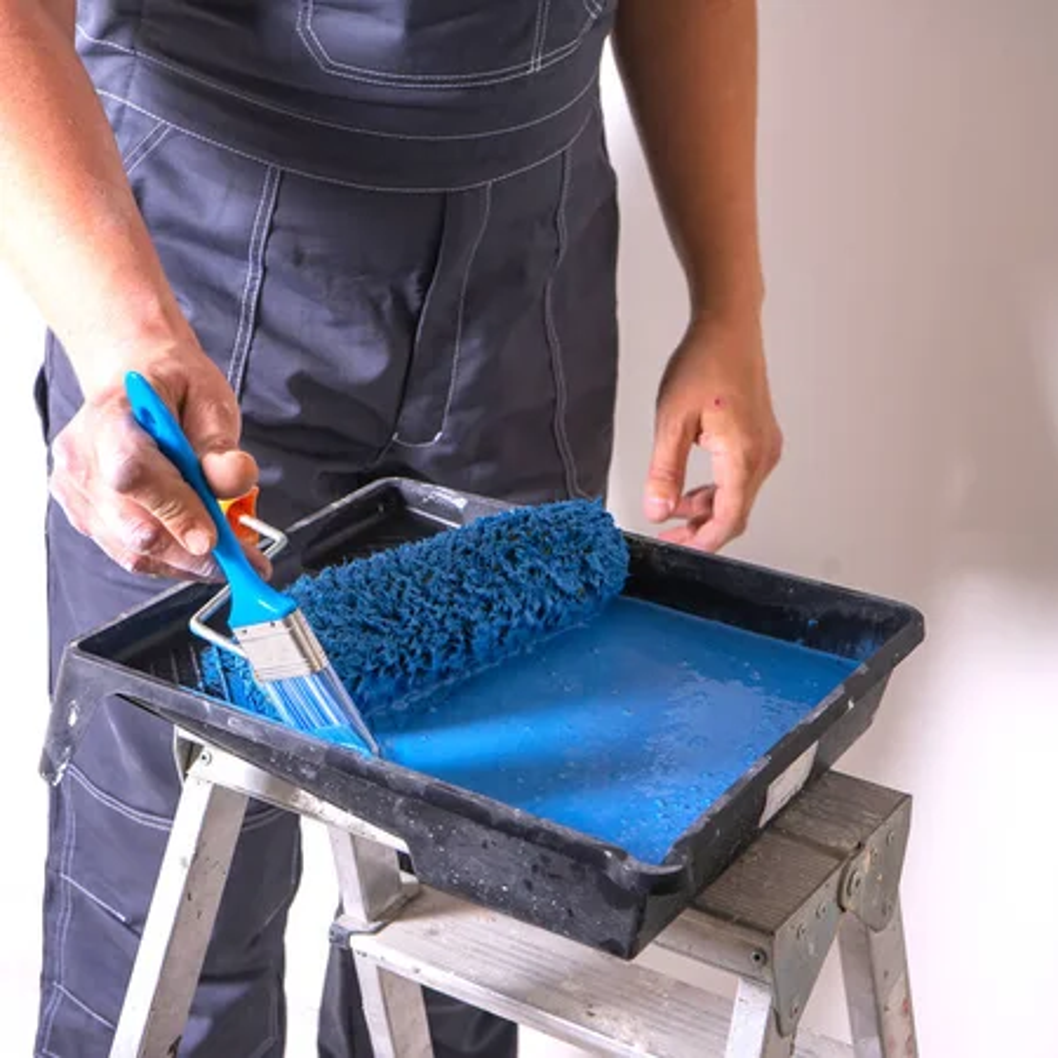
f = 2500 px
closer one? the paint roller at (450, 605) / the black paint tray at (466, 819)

the black paint tray

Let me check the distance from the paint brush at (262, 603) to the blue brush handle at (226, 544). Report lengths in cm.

3.2 cm

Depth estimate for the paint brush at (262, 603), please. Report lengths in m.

1.155 m

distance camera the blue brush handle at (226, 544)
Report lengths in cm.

116.0 cm

